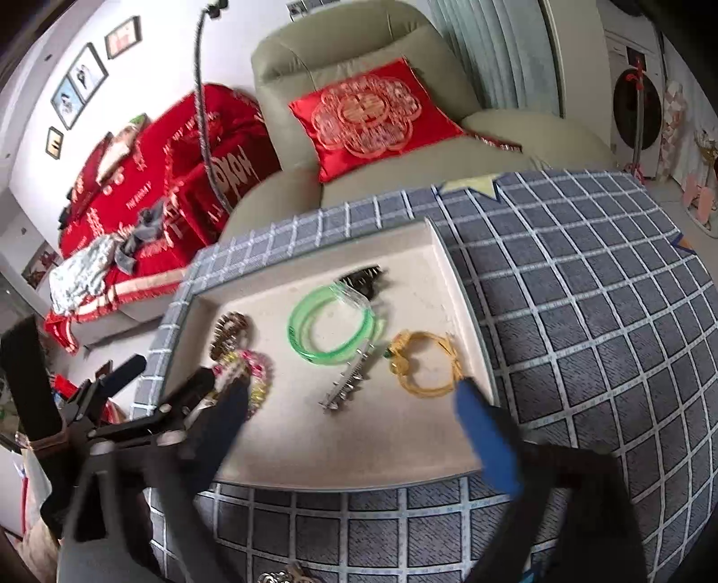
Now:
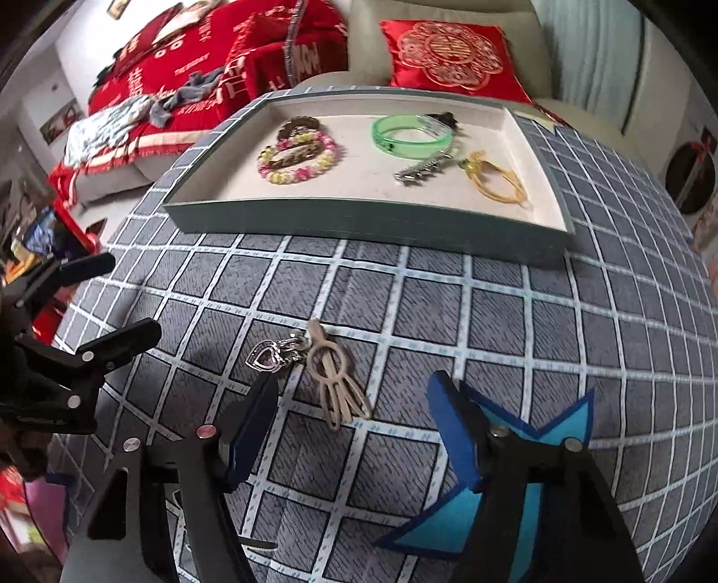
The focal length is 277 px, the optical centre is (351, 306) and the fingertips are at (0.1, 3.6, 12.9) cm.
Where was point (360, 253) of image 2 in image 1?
[309, 502]
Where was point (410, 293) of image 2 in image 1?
[355, 534]
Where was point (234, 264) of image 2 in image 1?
[224, 510]
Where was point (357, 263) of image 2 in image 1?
[309, 512]
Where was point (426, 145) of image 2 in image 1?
[344, 348]
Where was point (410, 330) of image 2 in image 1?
[360, 561]
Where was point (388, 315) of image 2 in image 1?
[342, 552]
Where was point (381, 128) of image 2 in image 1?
[301, 316]
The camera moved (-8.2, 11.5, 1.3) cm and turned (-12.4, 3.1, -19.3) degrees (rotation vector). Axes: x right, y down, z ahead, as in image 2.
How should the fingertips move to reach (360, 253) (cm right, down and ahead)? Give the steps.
Match in image 1: (309, 502)
Lens distortion: too large to triangulate
Depth by eye ≈ 16.6 cm
Right of the camera = (x - centre x) · depth / focal length = (360 - 351) · 16.6 / 277 = 0.5 cm
Down from the camera = (y - centre y) · depth / focal length = (253 - 306) · 16.6 / 277 = -3.2 cm
Offset = (right, down, depth) - fingertips = (0.5, -3.2, 16.6) - (0.1, 3.6, 12.9) = (0.4, -6.8, 3.7) cm
Would the fingertips close on that exact spot? no
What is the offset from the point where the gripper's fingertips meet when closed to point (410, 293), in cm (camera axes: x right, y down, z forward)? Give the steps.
Match in image 1: (355, 534)
Lens distortion: too large to triangulate
Depth by eye ≈ 14.9 cm
Right of the camera = (x - centre x) · depth / focal length = (410 - 351) · 14.9 / 277 = 3.2 cm
Down from the camera = (y - centre y) · depth / focal length = (293 - 306) · 14.9 / 277 = -0.7 cm
Offset = (right, down, depth) - fingertips = (3.2, -0.7, 14.9) - (0.1, 3.6, 12.9) = (3.1, -4.3, 2.0) cm
Would the fingertips close on that exact spot? no
